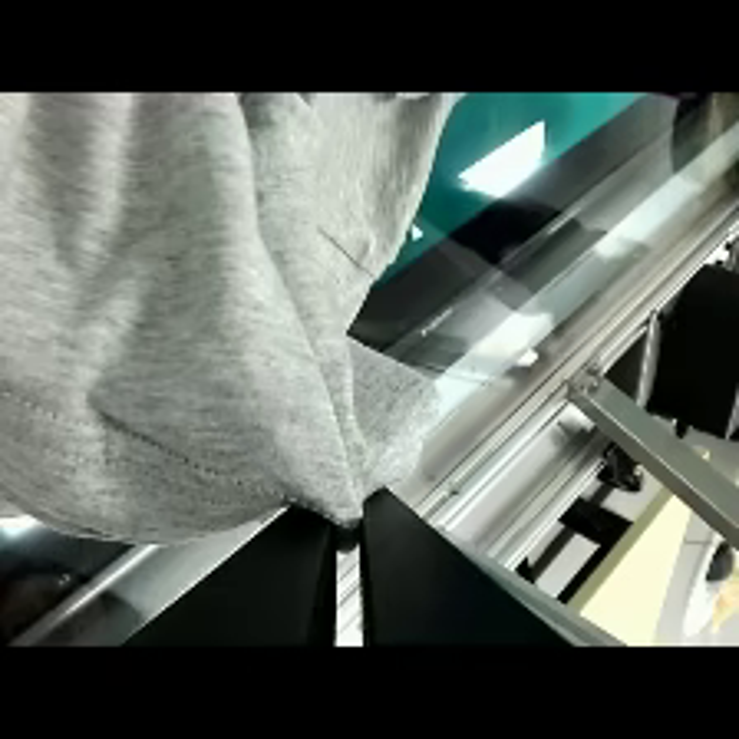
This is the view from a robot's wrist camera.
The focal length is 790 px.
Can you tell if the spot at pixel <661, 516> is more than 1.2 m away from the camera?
no
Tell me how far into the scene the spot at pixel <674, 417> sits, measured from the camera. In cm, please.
71.8
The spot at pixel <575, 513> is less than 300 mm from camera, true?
no
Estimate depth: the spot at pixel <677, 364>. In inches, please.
26.8
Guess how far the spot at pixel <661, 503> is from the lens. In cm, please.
86.9
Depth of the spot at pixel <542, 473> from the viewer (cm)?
65.1
